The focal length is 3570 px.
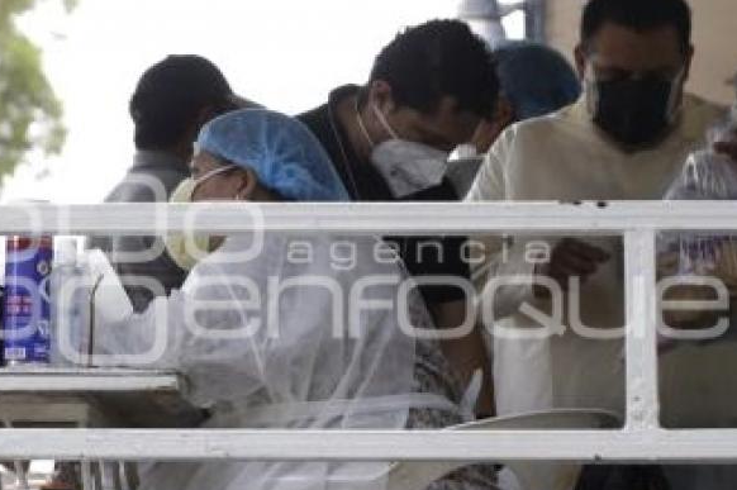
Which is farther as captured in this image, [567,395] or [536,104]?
[536,104]

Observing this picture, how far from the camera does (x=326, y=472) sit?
5.54m

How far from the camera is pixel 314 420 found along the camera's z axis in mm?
5615

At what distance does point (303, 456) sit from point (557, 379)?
1993 mm

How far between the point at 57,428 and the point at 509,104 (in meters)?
3.03

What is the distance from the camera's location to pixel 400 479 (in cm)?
553

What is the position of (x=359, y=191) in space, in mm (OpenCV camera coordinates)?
(-17, -96, 6431)

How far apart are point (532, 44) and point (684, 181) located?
1.76 m

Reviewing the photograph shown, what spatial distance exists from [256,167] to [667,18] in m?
1.15

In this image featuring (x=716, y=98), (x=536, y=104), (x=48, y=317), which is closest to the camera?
(x=48, y=317)

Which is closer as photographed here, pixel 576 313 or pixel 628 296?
pixel 628 296

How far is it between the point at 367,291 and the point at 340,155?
0.77 metres

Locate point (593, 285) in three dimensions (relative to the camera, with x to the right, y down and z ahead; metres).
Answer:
(0.41, 0.07, 6.53)

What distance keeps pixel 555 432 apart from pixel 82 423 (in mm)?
901

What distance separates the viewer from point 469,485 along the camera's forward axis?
571 centimetres

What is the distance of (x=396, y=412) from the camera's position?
5699 millimetres

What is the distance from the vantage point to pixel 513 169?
672 cm

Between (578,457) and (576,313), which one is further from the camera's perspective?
(576,313)

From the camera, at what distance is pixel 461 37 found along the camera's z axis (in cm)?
656

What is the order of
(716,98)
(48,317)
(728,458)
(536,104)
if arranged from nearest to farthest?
(728,458) < (48,317) < (536,104) < (716,98)

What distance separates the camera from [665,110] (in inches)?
262

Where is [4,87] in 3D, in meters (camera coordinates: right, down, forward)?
(-4.17, -1.80, 40.81)

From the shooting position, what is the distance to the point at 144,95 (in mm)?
7261
